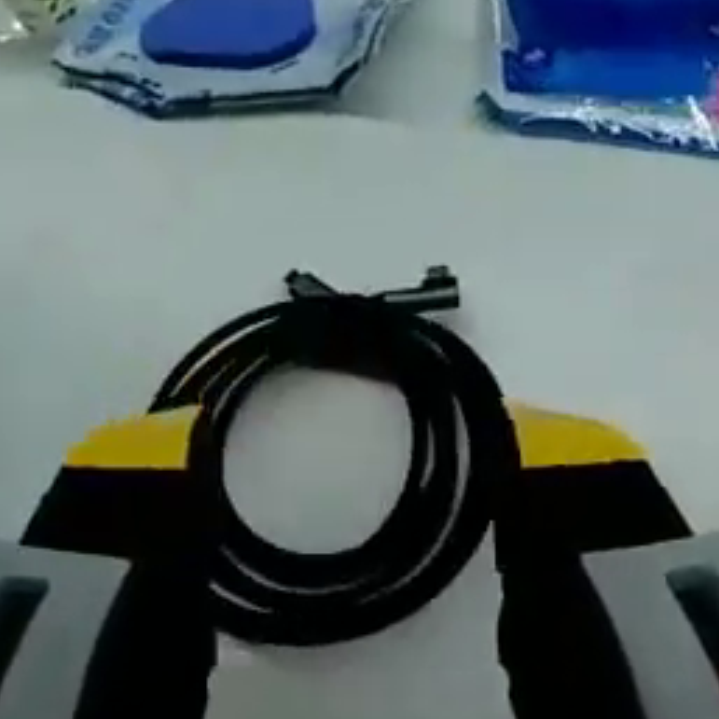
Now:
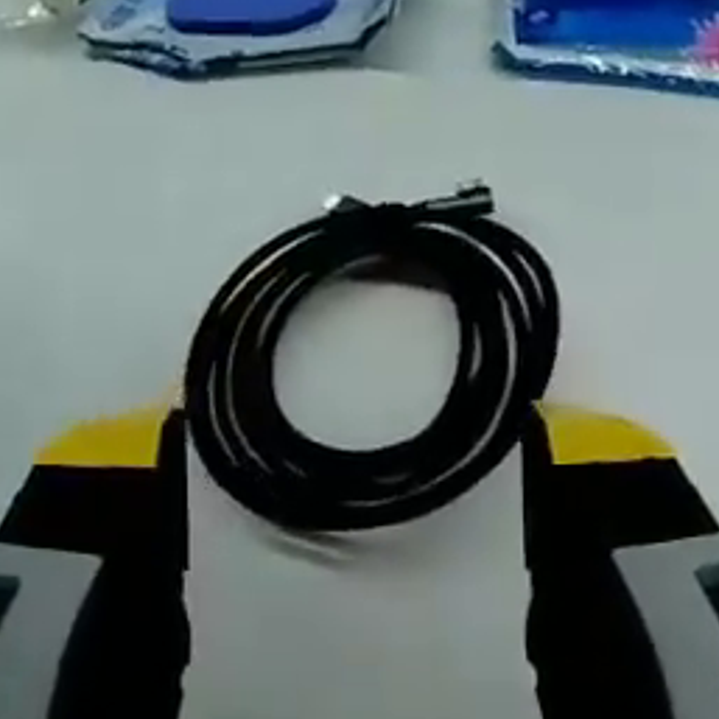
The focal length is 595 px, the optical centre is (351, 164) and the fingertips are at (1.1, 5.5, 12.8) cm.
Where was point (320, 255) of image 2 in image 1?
[274, 342]
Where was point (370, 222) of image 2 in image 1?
[326, 312]
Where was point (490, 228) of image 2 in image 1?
[445, 333]
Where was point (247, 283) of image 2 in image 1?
[200, 367]
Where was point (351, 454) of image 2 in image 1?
[305, 556]
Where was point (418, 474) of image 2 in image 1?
[371, 581]
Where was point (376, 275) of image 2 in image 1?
[331, 365]
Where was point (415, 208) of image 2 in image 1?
[373, 300]
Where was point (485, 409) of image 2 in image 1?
[438, 516]
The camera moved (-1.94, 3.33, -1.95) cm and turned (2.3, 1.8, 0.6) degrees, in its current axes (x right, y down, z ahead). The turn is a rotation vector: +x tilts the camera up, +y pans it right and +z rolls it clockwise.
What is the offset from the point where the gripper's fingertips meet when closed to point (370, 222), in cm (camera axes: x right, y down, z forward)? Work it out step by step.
Same point in image 1: (326, 312)
Lens distortion: small
Corrected for the turn = (326, 312) rotated by (-2.3, -1.8, -0.6) degrees = (309, 338)
Shift in y = 338 − 222 = 116 px
Pixels from centre = 338 − 164 = 174 px
Depth = (focal length × move down − pixels from centre × move ahead) ÷ shift = (595 × 3.33 − 174 × (-1.95)) ÷ 116 = (1981.35 − (-339.3)) ÷ 116 = 2320.65 ÷ 116 = 20.0 cm
Right of the camera = (x − centre x) × depth ÷ focal length = (370 − 351) × 20.0 ÷ 595 = 0.6 cm
Down from the camera = (y − centre y) × depth ÷ focal length = (222 − 164) × 20.0 ÷ 595 = 1.9 cm
From the fingertips = (right, down, depth) − fingertips = (0.6, 1.9, 20.0) − (1.1, 5.5, 12.8) = (-0.5, -3.6, 7.2) cm
Would closing now pinch that exact spot? no
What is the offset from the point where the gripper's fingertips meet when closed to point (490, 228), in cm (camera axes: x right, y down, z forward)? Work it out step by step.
Same point in image 1: (445, 333)
Lens distortion: small
Corrected for the turn = (445, 333) rotated by (-2.3, -1.8, -0.6) degrees = (429, 357)
Shift in y = 357 − 228 = 129 px
Pixels from centre = 357 − 164 = 193 px
Depth = (focal length × move down − pixels from centre × move ahead) ÷ shift = (595 × 3.33 − 193 × (-1.95)) ÷ 129 = (1981.35 − (-376.35)) ÷ 129 = 2357.7 ÷ 129 = 18.3 cm
Right of the camera = (x − centre x) × depth ÷ focal length = (490 − 351) × 18.3 ÷ 595 = 4.3 cm
Down from the camera = (y − centre y) × depth ÷ focal length = (228 − 164) × 18.3 ÷ 595 = 2.0 cm
From the fingertips = (right, down, depth) − fingertips = (4.3, 2.0, 18.3) − (1.1, 5.5, 12.8) = (3.2, -3.5, 5.5) cm
Would closing now pinch that exact spot? no
